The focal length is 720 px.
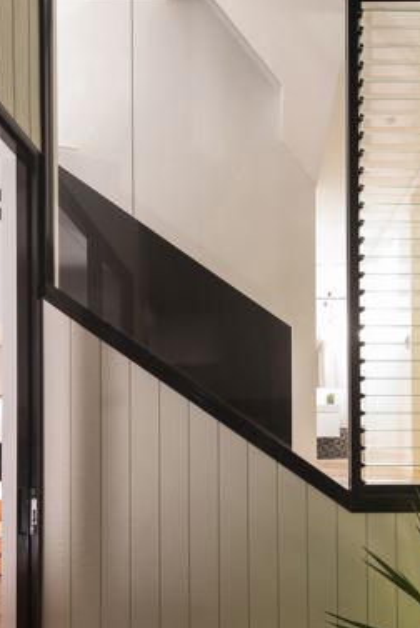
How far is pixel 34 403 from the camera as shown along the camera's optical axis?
2.86 metres

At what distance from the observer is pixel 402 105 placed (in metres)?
4.71

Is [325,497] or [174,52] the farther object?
[174,52]

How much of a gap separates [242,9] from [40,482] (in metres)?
3.08

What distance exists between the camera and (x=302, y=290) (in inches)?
207

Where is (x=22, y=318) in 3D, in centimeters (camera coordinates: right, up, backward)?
(-73, -2, -286)

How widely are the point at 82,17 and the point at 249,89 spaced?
50.0 inches

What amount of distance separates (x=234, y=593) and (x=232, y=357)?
7.93 ft

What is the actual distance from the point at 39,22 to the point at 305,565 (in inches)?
95.0

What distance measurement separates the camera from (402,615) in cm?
277

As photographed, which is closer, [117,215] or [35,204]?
[35,204]

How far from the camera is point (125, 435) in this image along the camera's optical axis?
2882mm

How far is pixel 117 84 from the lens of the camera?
5.21 metres

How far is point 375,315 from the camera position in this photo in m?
3.01

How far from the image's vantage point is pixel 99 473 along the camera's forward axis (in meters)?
2.87

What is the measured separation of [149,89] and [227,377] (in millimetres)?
2127

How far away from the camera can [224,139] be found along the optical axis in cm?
519

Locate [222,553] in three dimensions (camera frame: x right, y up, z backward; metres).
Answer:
(0.05, -0.95, -2.83)

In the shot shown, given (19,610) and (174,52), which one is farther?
(174,52)

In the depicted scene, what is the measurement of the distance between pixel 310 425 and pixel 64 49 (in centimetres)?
327

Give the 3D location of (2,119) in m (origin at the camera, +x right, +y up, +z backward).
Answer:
(-0.71, 0.67, -2.56)
